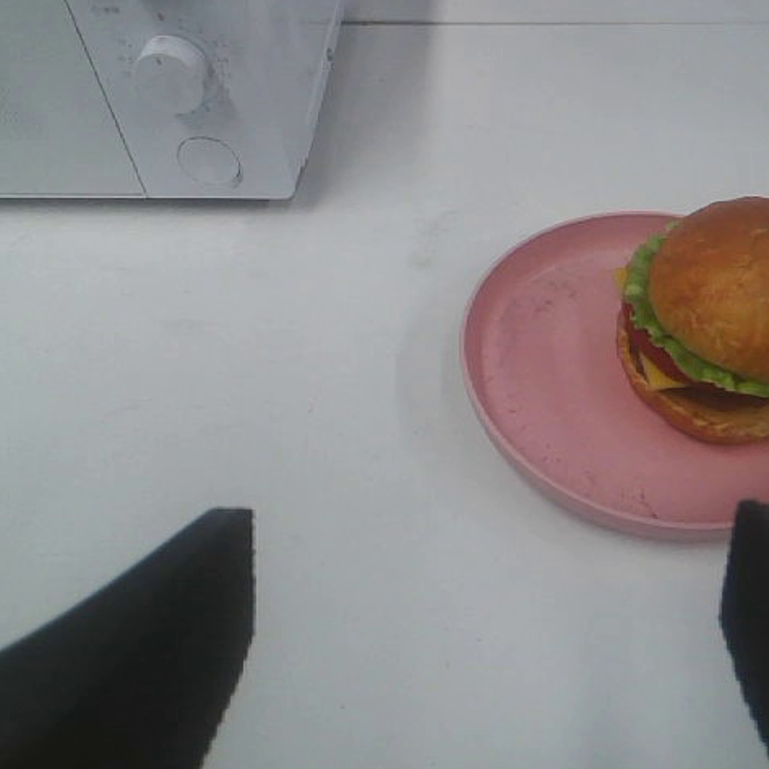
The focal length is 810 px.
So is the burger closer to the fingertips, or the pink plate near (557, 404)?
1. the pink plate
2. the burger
2. the burger
